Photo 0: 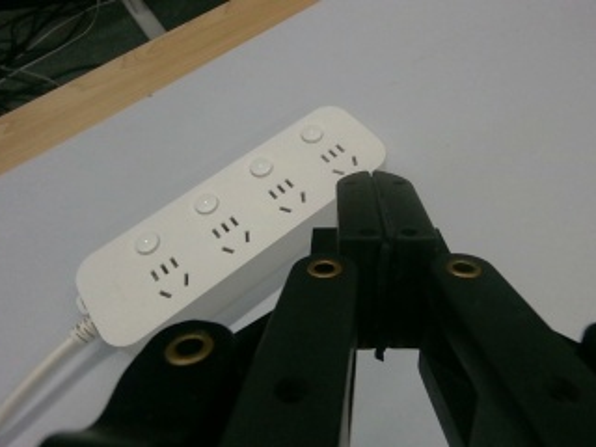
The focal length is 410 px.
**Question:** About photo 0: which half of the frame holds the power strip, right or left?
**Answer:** left

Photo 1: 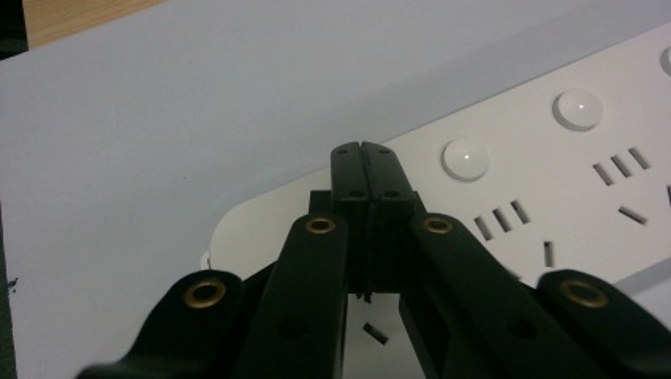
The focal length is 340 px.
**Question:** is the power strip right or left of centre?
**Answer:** right

